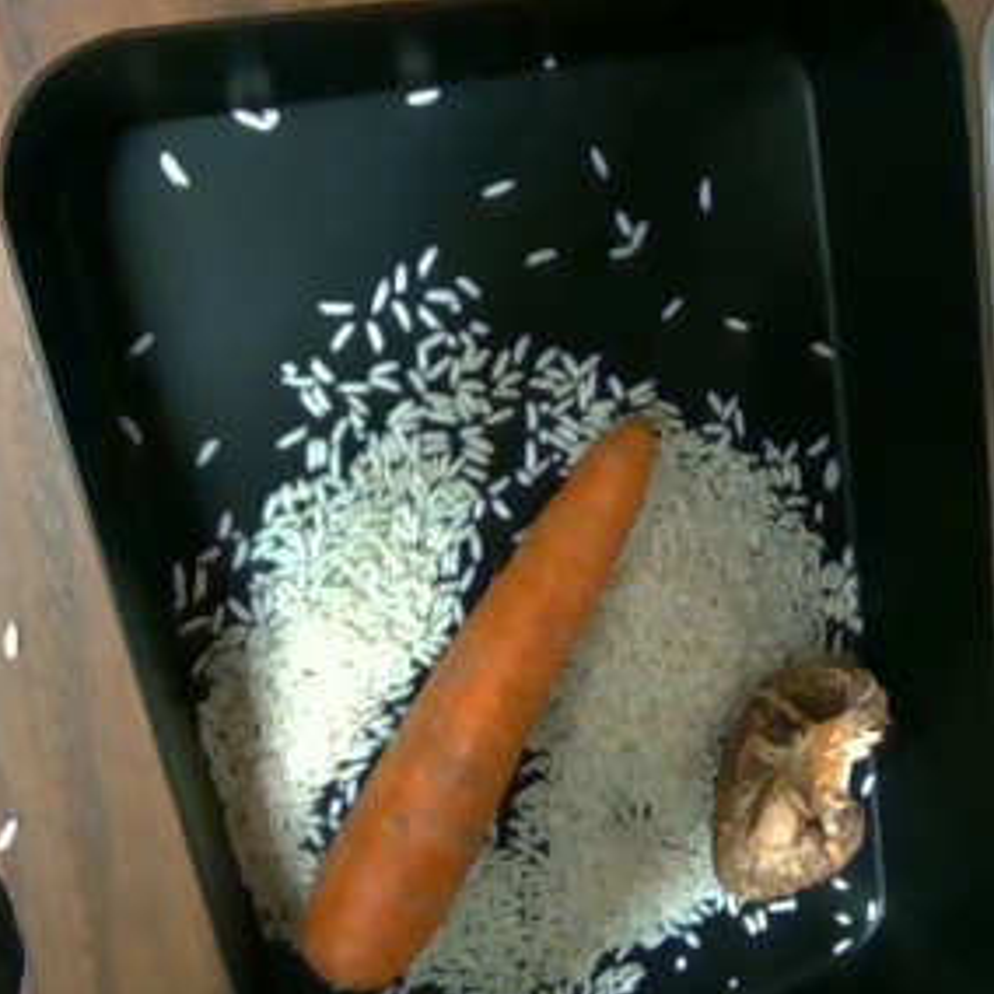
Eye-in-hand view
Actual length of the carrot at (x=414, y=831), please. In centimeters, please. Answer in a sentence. The length of the carrot at (x=414, y=831) is about 13.5 cm.
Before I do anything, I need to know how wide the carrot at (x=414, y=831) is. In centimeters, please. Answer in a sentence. The real-world width of the carrot at (x=414, y=831) is close to 2.3 cm.
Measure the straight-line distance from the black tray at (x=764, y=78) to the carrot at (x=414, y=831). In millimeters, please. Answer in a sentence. The carrot at (x=414, y=831) lies at a distance from the black tray at (x=764, y=78) of about 183 mm.
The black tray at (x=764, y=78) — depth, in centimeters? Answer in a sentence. In camera coordinates, the black tray at (x=764, y=78) has a depth of 25.8 cm.
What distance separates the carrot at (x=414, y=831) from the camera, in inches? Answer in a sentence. The carrot at (x=414, y=831) has a depth from the camera of 9.2 in.
